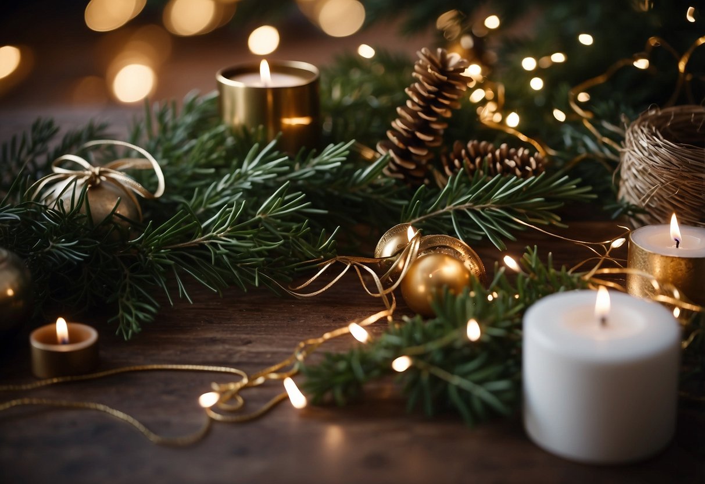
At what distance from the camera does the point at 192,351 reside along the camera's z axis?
0.58 meters

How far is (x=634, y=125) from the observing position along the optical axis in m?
0.69

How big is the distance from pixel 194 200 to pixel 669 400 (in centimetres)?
45

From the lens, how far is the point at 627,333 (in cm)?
45

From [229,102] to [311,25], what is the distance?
1.41m

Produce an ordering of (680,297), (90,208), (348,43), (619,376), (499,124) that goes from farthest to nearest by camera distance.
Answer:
(348,43), (499,124), (90,208), (680,297), (619,376)

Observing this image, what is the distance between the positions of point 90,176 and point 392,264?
295mm

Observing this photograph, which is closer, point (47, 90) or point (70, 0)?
point (47, 90)

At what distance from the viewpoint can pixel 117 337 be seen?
1.97 ft

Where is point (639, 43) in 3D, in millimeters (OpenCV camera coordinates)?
(398, -274, 1003)

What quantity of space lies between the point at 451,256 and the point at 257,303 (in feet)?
0.59

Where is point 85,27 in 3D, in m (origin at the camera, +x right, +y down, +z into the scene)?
(-0.74, -0.60, 2.01)

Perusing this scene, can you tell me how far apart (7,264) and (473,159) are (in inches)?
18.0

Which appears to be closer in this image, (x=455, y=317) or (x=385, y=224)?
(x=455, y=317)

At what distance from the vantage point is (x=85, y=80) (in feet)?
5.36

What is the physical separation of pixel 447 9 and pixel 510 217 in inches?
19.8

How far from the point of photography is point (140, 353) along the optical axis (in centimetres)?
58

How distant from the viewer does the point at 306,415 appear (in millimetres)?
505

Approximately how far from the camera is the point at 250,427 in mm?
495

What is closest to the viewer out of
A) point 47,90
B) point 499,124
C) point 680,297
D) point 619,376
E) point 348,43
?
point 619,376

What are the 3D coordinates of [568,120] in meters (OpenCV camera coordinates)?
(0.27, -0.15, 0.91)

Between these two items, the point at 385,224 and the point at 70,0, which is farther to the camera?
the point at 70,0

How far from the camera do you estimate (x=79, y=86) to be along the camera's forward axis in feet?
5.21
